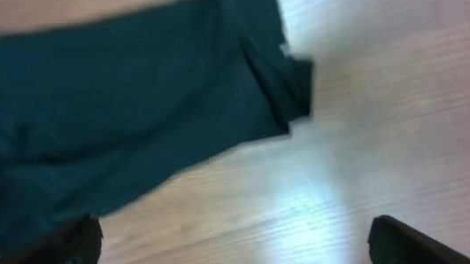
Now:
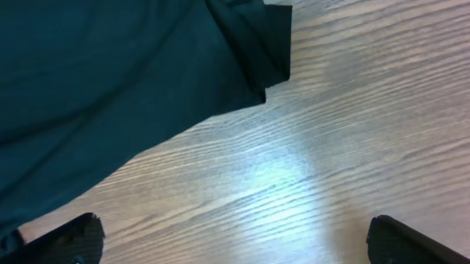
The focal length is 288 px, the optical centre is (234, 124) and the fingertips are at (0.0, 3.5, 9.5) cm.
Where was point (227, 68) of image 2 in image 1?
[257, 105]
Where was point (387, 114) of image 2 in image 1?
[400, 152]
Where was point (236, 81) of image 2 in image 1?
[264, 115]
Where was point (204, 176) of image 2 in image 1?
[236, 197]
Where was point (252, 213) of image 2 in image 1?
[276, 235]
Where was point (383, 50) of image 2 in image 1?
[394, 96]
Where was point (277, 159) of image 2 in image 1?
[300, 187]
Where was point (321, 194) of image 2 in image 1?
[340, 223]
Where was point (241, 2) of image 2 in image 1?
[274, 57]
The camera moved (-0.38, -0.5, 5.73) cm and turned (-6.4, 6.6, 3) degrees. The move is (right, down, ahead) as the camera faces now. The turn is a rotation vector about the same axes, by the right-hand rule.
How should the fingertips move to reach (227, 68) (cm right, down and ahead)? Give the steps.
Match in image 1: (257, 105)
Lens distortion: small
Without the rotation = (257, 105) rotated by (6.4, -6.6, -3) degrees = (222, 72)
Shift in x = 222 - 227 = -5 px, too small to triangulate
Estimated depth ≈ 27.8 cm
Right of the camera = (x - centre x) × depth / focal length = (227 - 234) × 27.8 / 288 = -0.7 cm
Down from the camera = (y - centre y) × depth / focal length = (68 - 124) × 27.8 / 288 = -5.4 cm
Offset = (right, down, depth) - fingertips = (-0.7, -5.4, 27.8) - (0.0, 3.5, 9.5) = (-0.7, -8.9, 18.3) cm
Between the fingers? no
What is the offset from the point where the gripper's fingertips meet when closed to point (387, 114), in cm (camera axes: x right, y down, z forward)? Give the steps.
Match in image 1: (400, 152)
Lens distortion: small
Without the rotation = (400, 152) rotated by (6.4, -6.6, -3) degrees = (358, 112)
Shift in x = 358 - 387 = -29 px
Pixels from centre = 358 - 234 = 124 px
Depth = (focal length × move right - pixels from centre × move ahead) / shift = (288 × (-0.38) - 124 × 5.73) / (-29) = (-109.44 - 710.52) / (-29) = -819.96 / (-29) = 28.3 cm
Right of the camera = (x - centre x) × depth / focal length = (387 - 234) × 28.3 / 288 = 15.0 cm
Down from the camera = (y - centre y) × depth / focal length = (114 - 124) × 28.3 / 288 = -1.0 cm
Offset = (right, down, depth) - fingertips = (15.0, -1.0, 28.3) - (0.0, 3.5, 9.5) = (15.0, -4.5, 18.8) cm
Between the fingers? no
